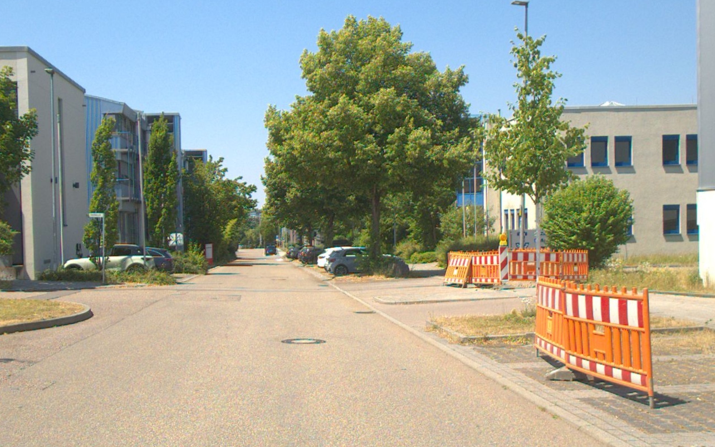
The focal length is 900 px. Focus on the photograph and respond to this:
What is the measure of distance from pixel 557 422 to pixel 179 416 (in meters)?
3.61

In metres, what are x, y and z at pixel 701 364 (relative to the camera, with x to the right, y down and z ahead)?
(4.36, 1.71, 11.56)

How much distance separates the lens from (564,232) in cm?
3426

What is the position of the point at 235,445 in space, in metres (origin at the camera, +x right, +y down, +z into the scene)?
(-1.02, 1.76, 7.42)

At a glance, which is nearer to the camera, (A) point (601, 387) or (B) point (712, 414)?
(B) point (712, 414)

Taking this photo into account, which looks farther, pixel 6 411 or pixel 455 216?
pixel 455 216

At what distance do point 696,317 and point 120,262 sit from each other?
2839 centimetres

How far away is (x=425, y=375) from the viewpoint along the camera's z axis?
37.7ft

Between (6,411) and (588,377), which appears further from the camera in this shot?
(588,377)

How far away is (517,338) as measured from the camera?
1485cm

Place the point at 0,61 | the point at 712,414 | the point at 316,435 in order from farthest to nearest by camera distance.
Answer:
the point at 0,61
the point at 712,414
the point at 316,435

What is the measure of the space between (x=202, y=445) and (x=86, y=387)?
3933 millimetres

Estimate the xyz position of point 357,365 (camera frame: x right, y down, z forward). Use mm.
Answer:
(-1, 1920, 12702)

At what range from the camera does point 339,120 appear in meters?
38.7

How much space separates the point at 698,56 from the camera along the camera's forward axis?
32.0m

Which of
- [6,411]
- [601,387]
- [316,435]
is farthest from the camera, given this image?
[601,387]

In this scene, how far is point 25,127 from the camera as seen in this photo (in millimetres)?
35046

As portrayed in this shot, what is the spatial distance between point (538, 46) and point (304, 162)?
2383 centimetres

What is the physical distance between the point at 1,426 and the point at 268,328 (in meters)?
10.7

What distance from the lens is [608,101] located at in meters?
56.8

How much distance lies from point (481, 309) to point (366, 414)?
43.9 ft

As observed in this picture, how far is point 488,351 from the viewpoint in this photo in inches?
553

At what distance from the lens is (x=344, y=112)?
38595 mm
